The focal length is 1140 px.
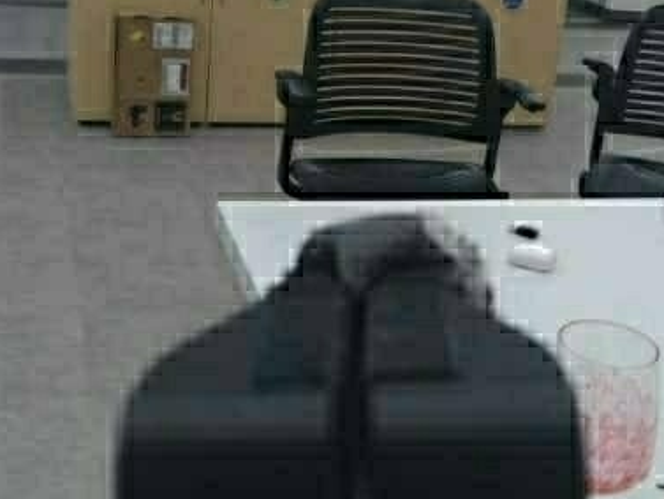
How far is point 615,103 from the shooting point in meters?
2.54

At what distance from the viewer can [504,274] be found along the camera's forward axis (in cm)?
127.2

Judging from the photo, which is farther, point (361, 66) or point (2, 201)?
point (2, 201)

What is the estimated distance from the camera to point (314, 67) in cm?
240.5

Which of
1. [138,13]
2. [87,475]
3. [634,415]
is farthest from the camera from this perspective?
[138,13]

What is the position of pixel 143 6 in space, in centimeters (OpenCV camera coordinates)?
(-69.0, -89.0, 415.2)

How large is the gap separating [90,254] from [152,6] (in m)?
1.31

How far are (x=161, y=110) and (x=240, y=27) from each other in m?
0.43

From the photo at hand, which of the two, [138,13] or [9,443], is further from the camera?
[138,13]

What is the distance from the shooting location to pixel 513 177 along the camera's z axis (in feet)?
13.41

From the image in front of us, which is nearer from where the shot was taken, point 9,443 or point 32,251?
point 9,443

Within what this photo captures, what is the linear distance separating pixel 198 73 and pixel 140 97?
0.769 feet

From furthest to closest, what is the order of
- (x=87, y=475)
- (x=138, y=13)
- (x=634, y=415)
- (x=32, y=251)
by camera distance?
(x=138, y=13)
(x=32, y=251)
(x=87, y=475)
(x=634, y=415)

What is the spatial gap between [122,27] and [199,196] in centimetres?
80.7

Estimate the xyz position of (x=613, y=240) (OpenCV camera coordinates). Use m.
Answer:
(0.349, -0.010, 1.394)

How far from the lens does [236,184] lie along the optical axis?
3803 millimetres

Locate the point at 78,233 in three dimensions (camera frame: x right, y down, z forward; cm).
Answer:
(-73.1, -4.7, 332.2)

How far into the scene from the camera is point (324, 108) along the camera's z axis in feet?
7.92

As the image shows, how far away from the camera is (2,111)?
4360 millimetres

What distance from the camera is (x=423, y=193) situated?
7.800ft

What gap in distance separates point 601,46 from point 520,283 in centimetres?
477.4

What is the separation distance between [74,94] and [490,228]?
3.12 metres

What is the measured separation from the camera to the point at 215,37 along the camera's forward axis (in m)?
4.21
